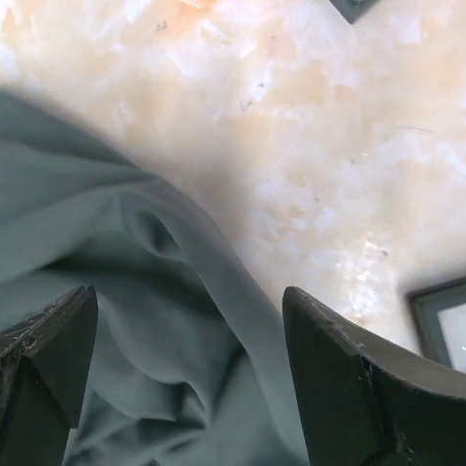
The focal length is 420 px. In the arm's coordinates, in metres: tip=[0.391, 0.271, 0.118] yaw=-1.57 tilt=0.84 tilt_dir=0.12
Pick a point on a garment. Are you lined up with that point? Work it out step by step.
Garment: pixel (44, 218)
Going straight down, the gripper lands at: (202, 275)
Error right in the image ≈ -0.082 m
Error up in the image ≈ 0.026 m
Image right, in the arm's axes = (cos(yaw), sin(yaw)) = (cos(-1.57), sin(-1.57)) = (0.001, -1.000)
Image up, in the arm's axes = (-sin(yaw), cos(yaw)) = (1.000, 0.001)
Move = error right × image right + error up × image up = -0.082 × (0.001, -1.000) + 0.026 × (1.000, 0.001) = (0.026, 0.082) m
New position = tip + move = (0.391, 0.271) + (0.026, 0.082) = (0.417, 0.353) m
Distance to move = √(0.026² + 0.082²) = 0.086 m
Lined up (within 0.02 m)? 0.086 ≥ 0.02, so no
